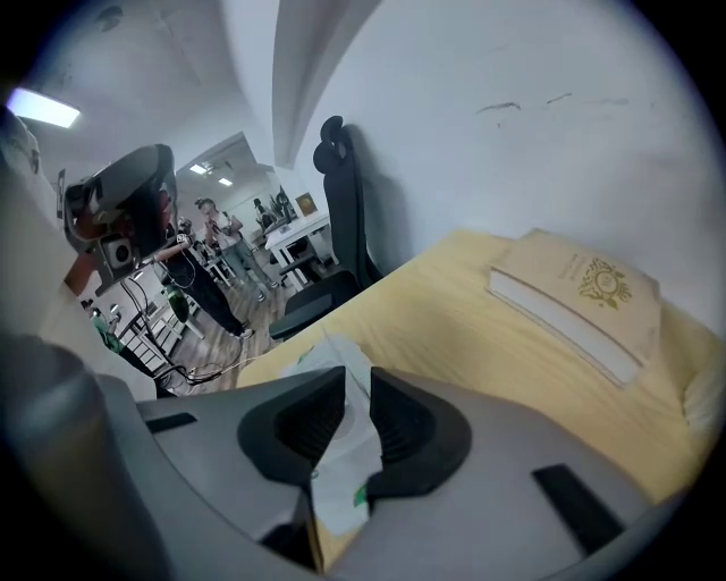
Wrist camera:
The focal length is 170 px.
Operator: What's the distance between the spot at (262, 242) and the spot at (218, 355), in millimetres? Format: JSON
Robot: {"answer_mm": 3577}
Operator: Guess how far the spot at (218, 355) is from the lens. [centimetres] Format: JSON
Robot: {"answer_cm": 176.8}
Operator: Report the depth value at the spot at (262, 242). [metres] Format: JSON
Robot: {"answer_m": 4.440}
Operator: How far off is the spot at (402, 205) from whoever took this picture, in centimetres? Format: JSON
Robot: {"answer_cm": 56.4}
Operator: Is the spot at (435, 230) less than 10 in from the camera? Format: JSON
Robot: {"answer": false}
